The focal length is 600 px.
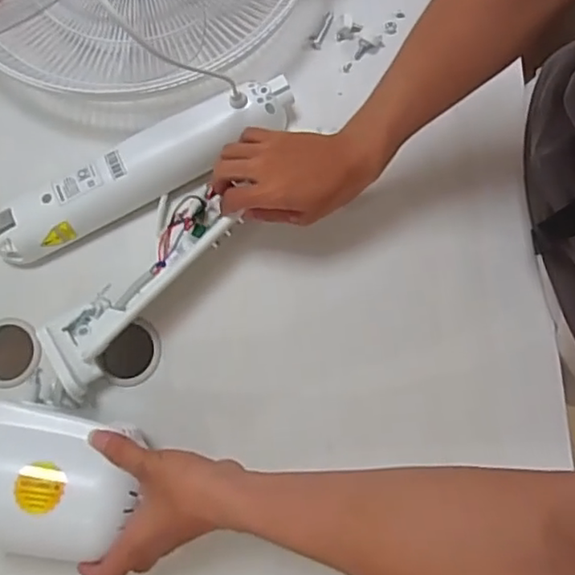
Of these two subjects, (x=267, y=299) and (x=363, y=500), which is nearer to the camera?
(x=363, y=500)

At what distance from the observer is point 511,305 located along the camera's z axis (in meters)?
0.66

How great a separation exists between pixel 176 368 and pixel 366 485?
0.27 meters

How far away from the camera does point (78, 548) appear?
1.775 ft

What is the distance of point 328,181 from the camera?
20.98 inches

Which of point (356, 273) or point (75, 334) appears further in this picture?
point (356, 273)

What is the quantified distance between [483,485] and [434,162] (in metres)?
0.39

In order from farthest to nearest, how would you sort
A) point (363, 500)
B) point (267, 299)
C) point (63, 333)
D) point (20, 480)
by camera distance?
point (267, 299) > point (63, 333) > point (20, 480) > point (363, 500)

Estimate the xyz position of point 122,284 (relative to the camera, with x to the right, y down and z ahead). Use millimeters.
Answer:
(-213, -8, 778)

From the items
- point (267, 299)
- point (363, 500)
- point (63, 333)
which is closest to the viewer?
point (363, 500)

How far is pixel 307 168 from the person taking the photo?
52.8cm

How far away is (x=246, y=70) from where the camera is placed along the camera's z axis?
65.2 cm

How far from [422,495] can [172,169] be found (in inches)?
15.21

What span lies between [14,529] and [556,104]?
0.58 m

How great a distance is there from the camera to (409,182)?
0.67 meters

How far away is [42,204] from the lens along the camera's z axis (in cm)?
59.4

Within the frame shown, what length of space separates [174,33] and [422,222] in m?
0.34

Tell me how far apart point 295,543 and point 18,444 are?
25.6 cm

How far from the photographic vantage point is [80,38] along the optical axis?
63.3cm

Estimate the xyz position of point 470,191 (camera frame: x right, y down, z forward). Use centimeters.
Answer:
(19.9, -10.9, 66.2)

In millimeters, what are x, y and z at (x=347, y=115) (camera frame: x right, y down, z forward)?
(66, -196, 658)

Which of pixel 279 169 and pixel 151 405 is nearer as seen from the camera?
pixel 279 169

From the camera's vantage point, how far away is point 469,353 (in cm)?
65.6
